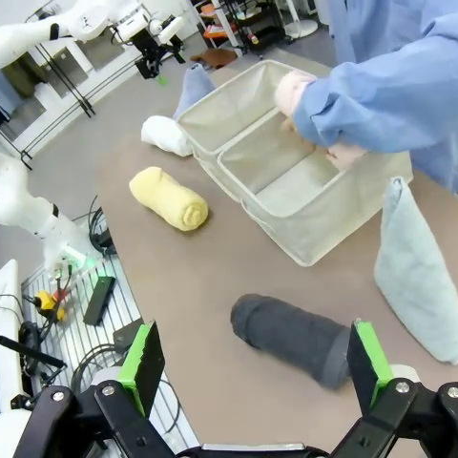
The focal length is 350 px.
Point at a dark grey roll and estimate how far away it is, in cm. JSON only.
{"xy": [305, 339], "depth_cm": 44.1}
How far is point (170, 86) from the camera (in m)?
3.245
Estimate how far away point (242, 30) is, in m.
2.826
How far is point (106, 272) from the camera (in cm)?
98.2
